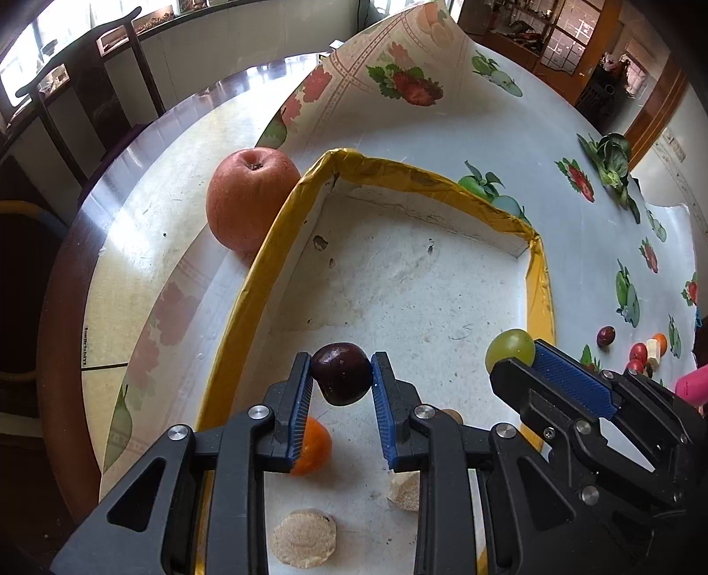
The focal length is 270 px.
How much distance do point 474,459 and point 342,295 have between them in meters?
0.135

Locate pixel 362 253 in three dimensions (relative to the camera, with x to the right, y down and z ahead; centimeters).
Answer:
(1.6, -2.7, 19.6)

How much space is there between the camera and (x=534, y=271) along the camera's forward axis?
178mm

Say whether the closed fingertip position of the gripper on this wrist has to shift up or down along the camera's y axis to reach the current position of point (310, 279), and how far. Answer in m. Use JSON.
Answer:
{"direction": "up", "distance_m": 0.042}

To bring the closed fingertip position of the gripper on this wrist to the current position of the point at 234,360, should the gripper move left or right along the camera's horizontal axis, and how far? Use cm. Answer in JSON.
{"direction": "left", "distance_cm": 5.4}

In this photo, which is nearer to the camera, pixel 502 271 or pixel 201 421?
pixel 201 421

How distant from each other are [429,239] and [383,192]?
5.2 centimetres

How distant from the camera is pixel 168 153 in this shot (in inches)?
11.28

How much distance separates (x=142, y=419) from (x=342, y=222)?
0.195m

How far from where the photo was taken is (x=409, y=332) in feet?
0.583

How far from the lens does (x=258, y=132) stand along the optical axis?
302 mm

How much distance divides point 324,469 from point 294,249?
14.1cm

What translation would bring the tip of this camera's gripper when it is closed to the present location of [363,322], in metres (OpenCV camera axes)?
(0.016, -0.014, 0.047)

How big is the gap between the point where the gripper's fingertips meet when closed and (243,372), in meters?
0.057

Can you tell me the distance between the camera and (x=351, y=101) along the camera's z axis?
22.8cm

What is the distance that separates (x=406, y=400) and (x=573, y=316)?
9.17 inches

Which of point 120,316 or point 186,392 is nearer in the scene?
point 186,392

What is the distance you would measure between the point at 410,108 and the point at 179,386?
32.5 centimetres

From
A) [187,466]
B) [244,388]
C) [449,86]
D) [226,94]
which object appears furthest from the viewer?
[226,94]

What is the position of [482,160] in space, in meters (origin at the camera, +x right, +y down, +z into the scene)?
(0.144, -0.132, 0.227)

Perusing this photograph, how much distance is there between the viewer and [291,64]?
1.348 ft

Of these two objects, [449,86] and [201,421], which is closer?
[201,421]

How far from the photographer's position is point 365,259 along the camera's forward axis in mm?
194

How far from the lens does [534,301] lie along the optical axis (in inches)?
6.71

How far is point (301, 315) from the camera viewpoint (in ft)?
0.574

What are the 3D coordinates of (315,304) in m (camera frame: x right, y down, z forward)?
(-0.017, 0.009, 0.179)

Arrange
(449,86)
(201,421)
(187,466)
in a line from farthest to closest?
(449,86) > (201,421) > (187,466)
